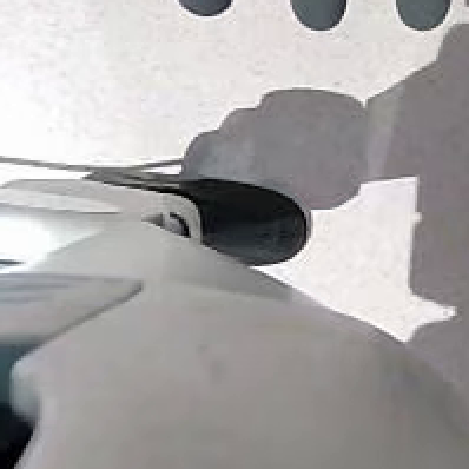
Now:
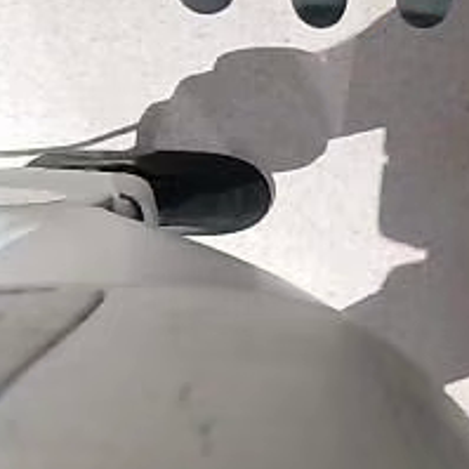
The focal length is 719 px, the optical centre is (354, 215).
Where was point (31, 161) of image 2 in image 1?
[87, 175]
